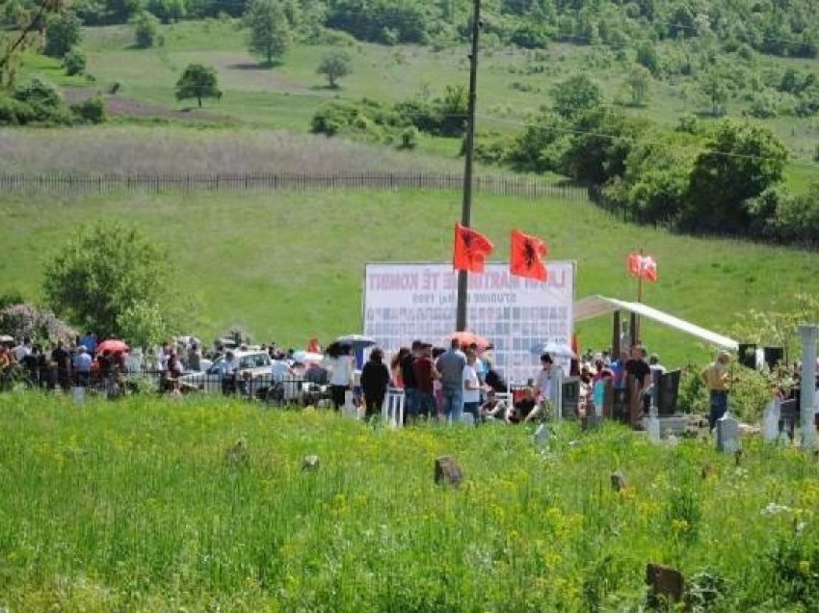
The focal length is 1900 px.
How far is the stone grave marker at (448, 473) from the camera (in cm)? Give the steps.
Edge pixels: (448, 456), (448, 485)
Real size across the line of sight ≈ 29.6 cm
Size in the image = 485 − 456 = 29 px
Depth = focal length × real size ÷ size in the image = 1900 × 29.6 ÷ 29 = 1939.3 cm
